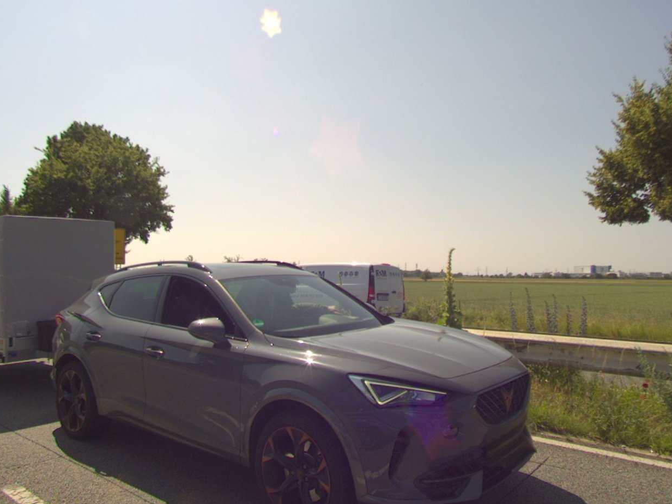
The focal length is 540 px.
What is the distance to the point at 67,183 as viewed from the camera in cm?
3414

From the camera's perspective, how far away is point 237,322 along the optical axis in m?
4.79

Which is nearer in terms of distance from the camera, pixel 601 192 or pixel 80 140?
pixel 601 192

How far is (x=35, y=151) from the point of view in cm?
3387

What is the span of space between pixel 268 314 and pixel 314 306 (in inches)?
19.0

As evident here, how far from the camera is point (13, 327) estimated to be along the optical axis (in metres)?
6.15

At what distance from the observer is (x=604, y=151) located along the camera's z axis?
1854cm

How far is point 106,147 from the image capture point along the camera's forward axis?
1438 inches

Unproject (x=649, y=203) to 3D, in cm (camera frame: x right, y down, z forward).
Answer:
(1025, -154, 1824)

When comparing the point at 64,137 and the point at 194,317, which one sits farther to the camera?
the point at 64,137

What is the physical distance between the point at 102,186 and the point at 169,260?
33.6 meters

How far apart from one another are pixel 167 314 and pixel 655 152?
1760cm

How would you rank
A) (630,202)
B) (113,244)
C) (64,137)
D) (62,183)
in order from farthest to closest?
(64,137), (62,183), (630,202), (113,244)

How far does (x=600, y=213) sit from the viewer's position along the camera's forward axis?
1885cm

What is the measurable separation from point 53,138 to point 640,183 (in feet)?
122

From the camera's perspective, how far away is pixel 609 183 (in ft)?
62.2

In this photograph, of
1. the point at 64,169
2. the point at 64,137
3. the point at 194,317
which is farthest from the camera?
the point at 64,137

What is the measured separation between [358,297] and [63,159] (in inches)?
1436

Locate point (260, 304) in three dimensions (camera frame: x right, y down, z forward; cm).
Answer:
(-66, 45, 467)

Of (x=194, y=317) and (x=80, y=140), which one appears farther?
(x=80, y=140)

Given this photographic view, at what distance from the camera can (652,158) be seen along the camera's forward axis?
17.1m

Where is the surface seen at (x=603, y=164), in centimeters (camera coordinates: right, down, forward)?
(890, -282, 1850)

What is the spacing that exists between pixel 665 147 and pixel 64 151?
33.5 metres
